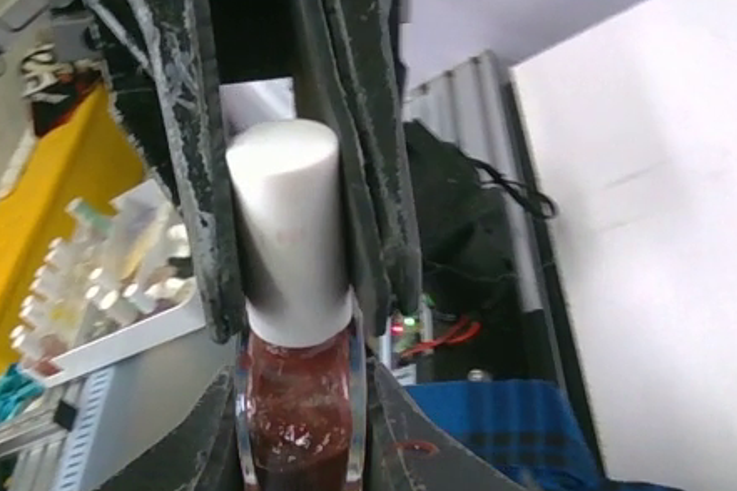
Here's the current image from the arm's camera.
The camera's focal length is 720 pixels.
Question: Assess: is the white cap at (283, 156) narrow enough for a finger spread of 3 cm?
a: Yes
b: No
Answer: a

Question: The white cap at (283, 156) remains still. In the picture, must the nail polish bottle at (303, 344) travel down or up to get to it?
a: up
b: down
Answer: a

